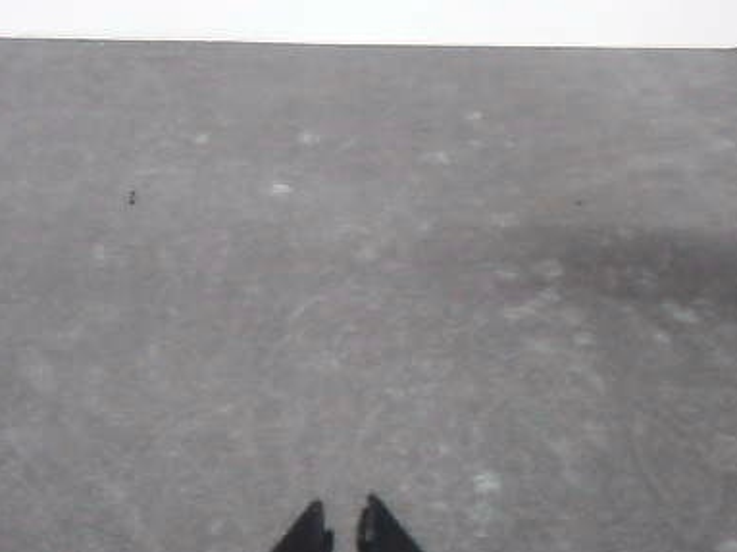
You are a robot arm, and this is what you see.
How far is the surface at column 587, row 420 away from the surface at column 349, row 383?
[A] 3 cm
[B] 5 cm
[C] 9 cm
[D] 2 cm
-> C
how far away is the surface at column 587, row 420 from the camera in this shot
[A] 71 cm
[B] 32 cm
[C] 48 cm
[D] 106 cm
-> B
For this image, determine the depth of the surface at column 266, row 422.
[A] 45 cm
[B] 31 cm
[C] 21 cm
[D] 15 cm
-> B
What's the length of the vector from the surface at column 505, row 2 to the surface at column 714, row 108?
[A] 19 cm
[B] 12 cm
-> A
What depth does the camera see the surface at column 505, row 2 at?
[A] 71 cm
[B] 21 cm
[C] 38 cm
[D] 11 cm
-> A
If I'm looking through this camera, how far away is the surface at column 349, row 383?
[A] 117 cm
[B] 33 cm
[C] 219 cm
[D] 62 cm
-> B
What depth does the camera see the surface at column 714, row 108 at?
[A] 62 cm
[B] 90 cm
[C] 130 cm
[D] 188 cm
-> A
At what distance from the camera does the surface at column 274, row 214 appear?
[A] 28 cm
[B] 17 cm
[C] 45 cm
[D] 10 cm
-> C
